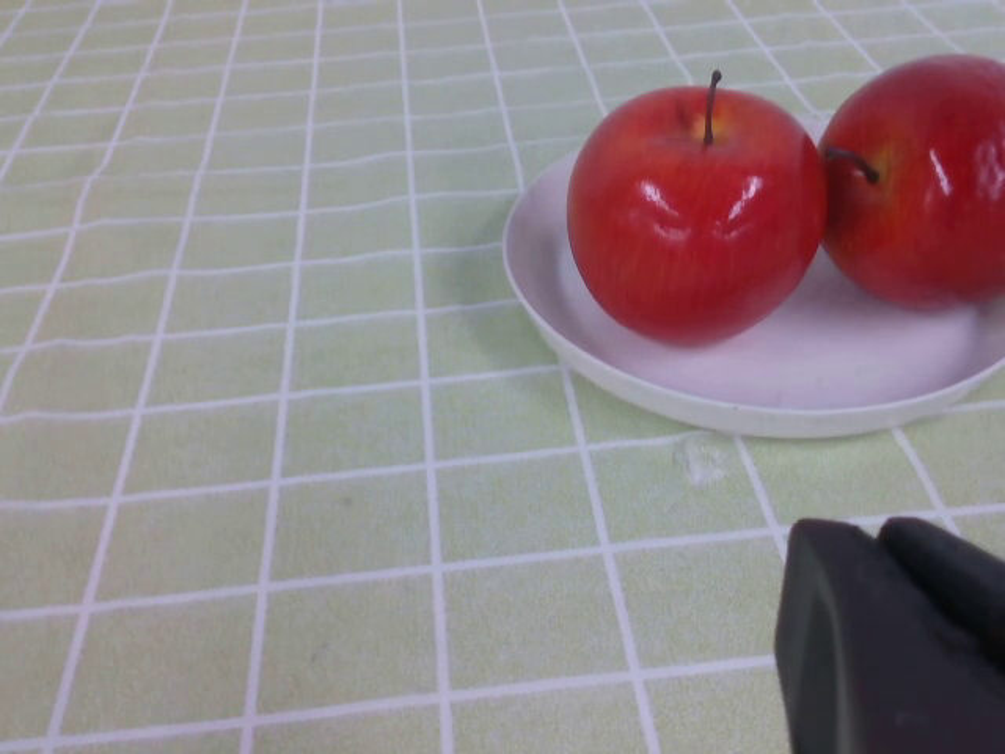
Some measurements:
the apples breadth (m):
0.078
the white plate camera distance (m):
0.305
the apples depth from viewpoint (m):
0.276
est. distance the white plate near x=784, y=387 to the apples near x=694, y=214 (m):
0.068
